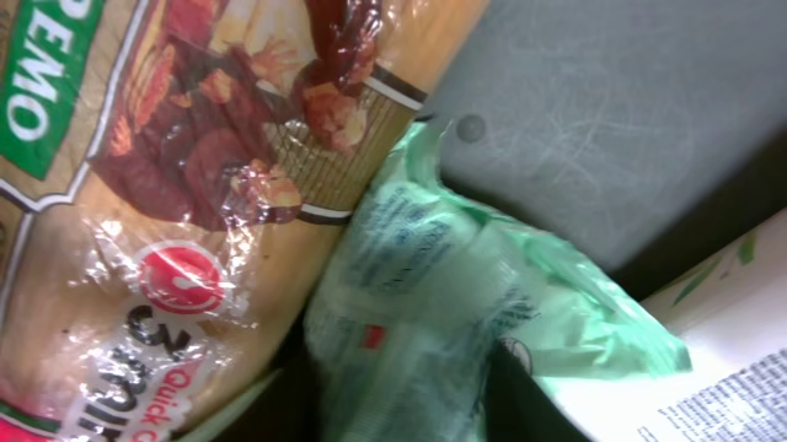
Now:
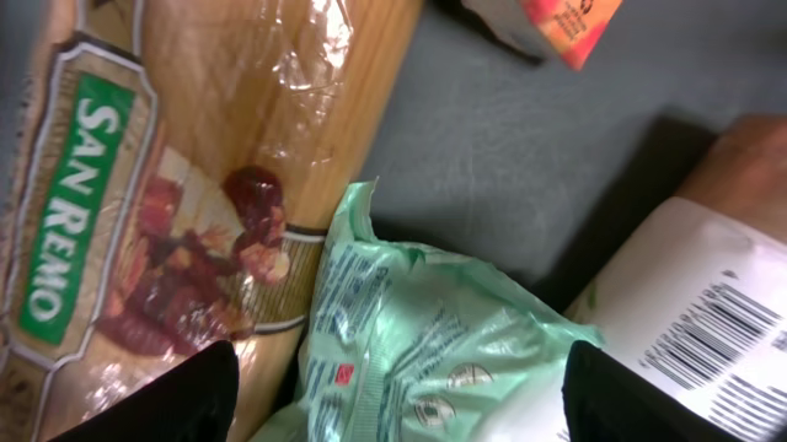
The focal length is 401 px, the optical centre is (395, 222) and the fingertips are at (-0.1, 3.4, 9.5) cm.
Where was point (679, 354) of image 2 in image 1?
out of view
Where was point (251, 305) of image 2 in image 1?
[303, 172]
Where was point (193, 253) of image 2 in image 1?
[237, 82]
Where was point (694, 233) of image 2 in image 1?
out of view
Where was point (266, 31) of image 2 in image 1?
out of view
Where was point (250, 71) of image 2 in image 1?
out of view
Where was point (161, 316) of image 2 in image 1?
[182, 164]
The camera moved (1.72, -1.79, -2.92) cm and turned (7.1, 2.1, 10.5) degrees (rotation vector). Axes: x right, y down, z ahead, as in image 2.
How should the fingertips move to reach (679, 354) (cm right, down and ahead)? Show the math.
Match in image 1: out of view, so can't triangulate
Depth ≈ 9.7 cm
Right of the camera = (x − centre x) × depth ÷ focal length = (679 − 395) × 9.7 ÷ 401 = 6.9 cm
Down from the camera = (y − centre y) × depth ÷ focal length = (354 − 222) × 9.7 ÷ 401 = 3.2 cm
Offset = (right, down, depth) − fingertips = (6.9, 3.2, 9.7) − (-0.1, 3.4, 9.5) = (7.0, -0.2, 0.2) cm
Is that point where the fingertips would close? no
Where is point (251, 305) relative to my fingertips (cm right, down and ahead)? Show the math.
Match in image 1: (303, 172)
Lens distortion: small
Without the rotation = (303, 172) rotated by (-7.1, -2.1, -10.5) degrees = (285, 240)
Parallax in y = 240 − 305 = -65 px
Pixels from centre = 240 − 222 = 18 px
Depth = (focal length × move down − pixels from centre × move ahead) ÷ parallax = (401 × (-1.79) − 18 × (-2.92)) ÷ (-65) = (-717.79 − (-52.56)) ÷ (-65) = -665.23 ÷ (-65) = 10.2 cm
Right of the camera = (x − centre x) × depth ÷ focal length = (251 − 395) × 10.2 ÷ 401 = -3.7 cm
Down from the camera = (y − centre y) × depth ÷ focal length = (305 − 222) × 10.2 ÷ 401 = 2.1 cm
Offset = (right, down, depth) − fingertips = (-3.7, 2.1, 10.2) − (-0.1, 3.4, 9.5) = (-3.6, -1.3, 0.7) cm
Is that point where the fingertips would close? maybe
